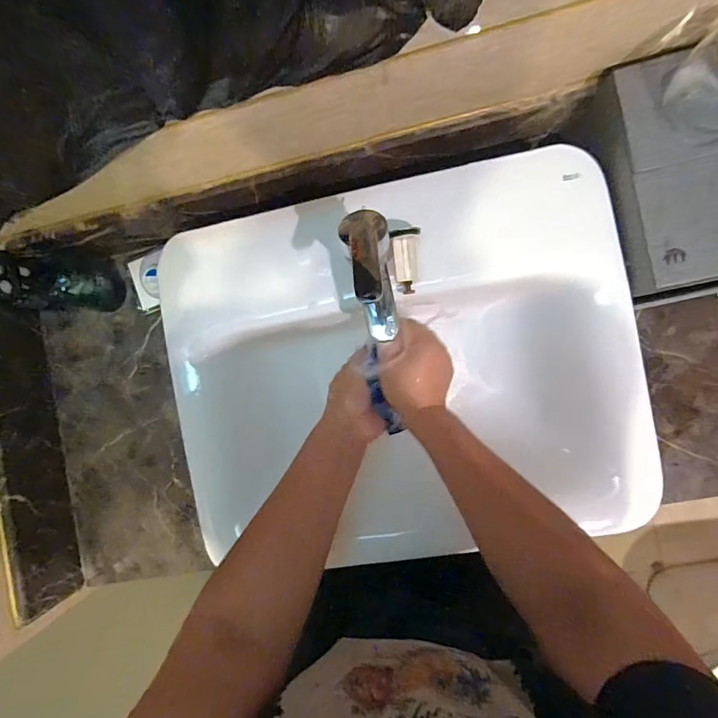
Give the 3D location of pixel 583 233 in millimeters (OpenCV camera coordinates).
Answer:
(250, -139, 461)

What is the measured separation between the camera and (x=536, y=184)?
1.525ft

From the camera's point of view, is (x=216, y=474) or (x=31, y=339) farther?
(x=31, y=339)

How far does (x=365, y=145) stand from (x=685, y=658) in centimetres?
52.6

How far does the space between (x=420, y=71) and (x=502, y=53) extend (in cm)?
7.6

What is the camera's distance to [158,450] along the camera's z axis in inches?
23.67

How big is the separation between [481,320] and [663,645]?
37.9 centimetres

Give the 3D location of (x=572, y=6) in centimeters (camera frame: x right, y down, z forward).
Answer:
(18.0, -29.7, 35.4)

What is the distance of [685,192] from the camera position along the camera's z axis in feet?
1.38

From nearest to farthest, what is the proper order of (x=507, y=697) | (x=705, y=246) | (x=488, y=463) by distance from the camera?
(x=507, y=697) → (x=488, y=463) → (x=705, y=246)

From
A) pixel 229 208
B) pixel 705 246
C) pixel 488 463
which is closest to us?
pixel 488 463

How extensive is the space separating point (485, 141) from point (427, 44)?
0.611 ft

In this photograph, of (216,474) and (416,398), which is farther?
(216,474)

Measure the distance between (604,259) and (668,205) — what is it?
7.1 centimetres

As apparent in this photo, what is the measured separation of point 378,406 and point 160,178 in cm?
38.5

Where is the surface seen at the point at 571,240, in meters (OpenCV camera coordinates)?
(0.241, -0.133, 0.468)

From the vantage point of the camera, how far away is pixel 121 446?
60.8cm

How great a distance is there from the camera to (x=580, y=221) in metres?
0.46

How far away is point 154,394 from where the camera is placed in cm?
60.0

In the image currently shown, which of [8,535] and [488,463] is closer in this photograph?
[488,463]

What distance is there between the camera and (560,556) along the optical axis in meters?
0.30

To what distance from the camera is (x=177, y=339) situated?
49.6 centimetres

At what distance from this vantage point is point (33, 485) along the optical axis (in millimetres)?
556
